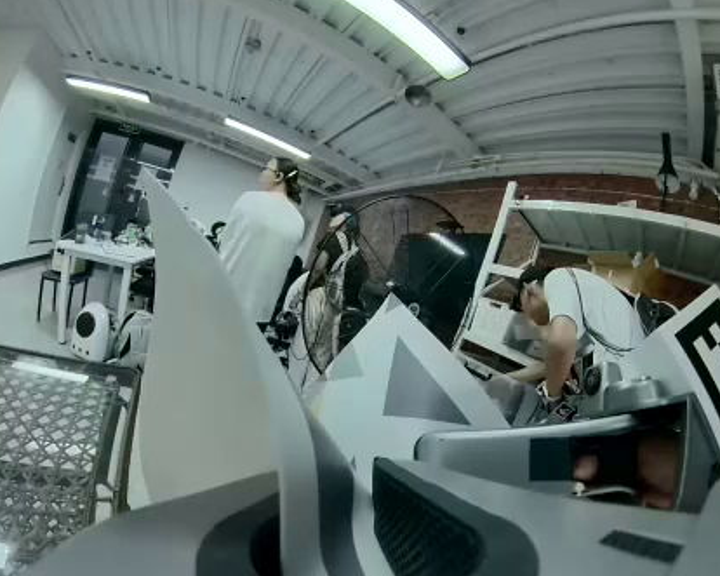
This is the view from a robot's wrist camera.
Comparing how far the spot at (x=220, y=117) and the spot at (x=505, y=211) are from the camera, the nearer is the spot at (x=505, y=211).
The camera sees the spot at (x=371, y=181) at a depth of 14.5 ft.
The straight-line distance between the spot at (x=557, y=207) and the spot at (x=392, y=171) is 10.6 ft.
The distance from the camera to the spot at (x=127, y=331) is 4.8 ft.
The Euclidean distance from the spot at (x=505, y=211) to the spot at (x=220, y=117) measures 14.0 ft.
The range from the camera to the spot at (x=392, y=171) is 13.5 ft.
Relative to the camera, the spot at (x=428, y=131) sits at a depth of 9.0 ft.
